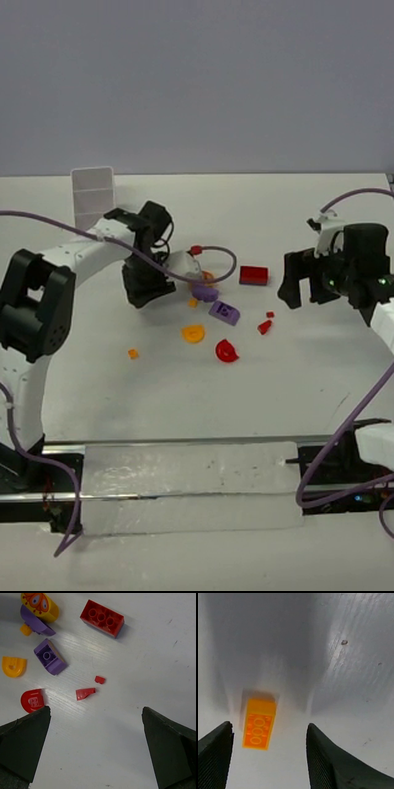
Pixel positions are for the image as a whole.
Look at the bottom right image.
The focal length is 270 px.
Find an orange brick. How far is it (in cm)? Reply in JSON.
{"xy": [258, 723], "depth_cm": 15.3}
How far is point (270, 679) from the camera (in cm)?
14.3
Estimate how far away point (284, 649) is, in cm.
13.0
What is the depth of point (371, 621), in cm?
12.0
